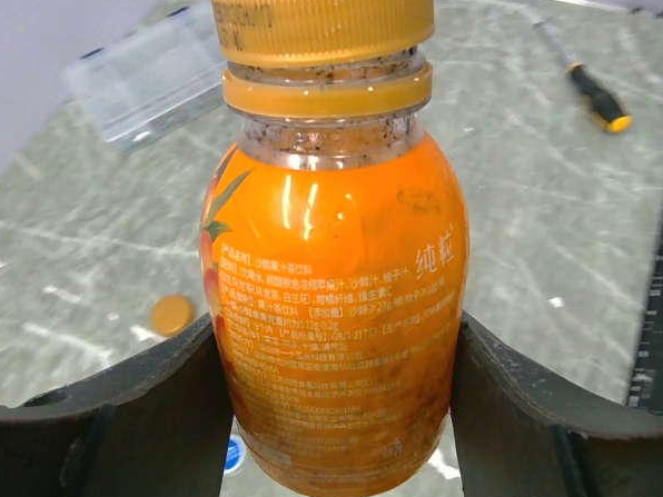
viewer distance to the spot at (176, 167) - 56.1 cm.
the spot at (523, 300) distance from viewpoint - 42.8 cm.
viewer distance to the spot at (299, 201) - 8.7 cm.
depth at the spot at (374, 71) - 8.1 cm.
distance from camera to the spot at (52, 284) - 50.8 cm.
